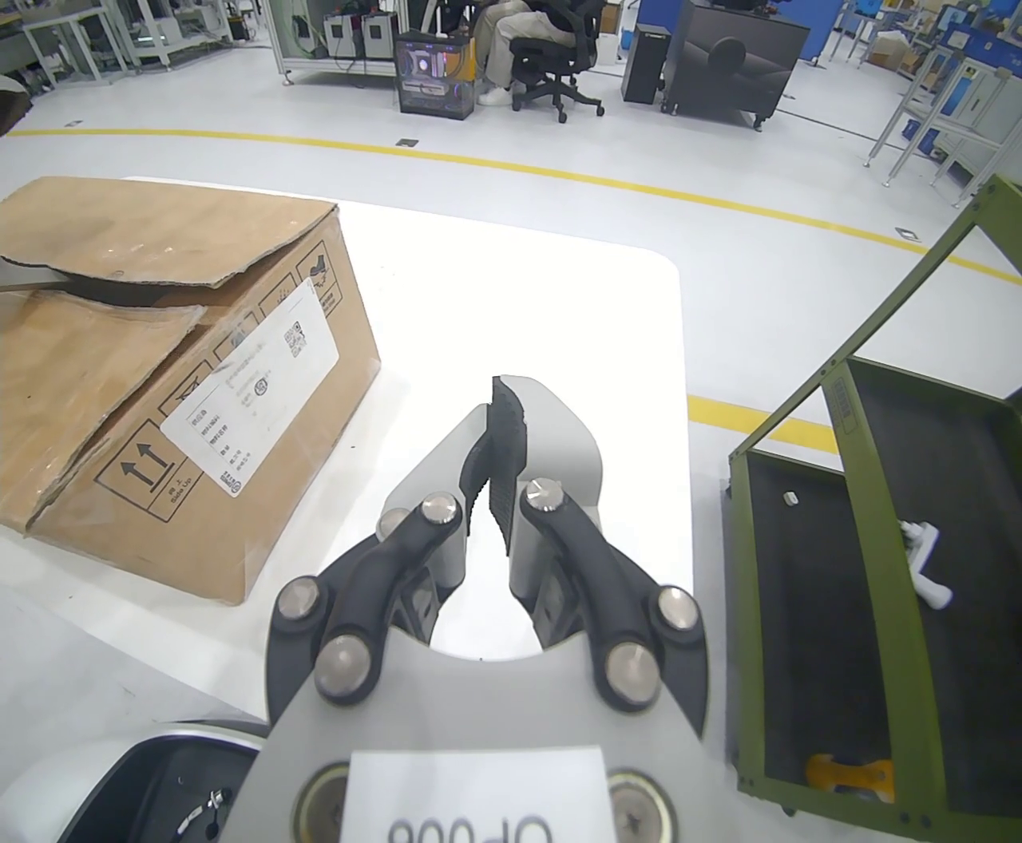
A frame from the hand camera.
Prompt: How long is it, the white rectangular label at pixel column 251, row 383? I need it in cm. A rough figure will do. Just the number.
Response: 13

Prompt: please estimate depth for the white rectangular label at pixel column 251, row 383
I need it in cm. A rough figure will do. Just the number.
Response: 23

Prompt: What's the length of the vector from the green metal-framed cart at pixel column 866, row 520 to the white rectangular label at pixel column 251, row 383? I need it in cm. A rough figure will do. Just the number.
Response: 73

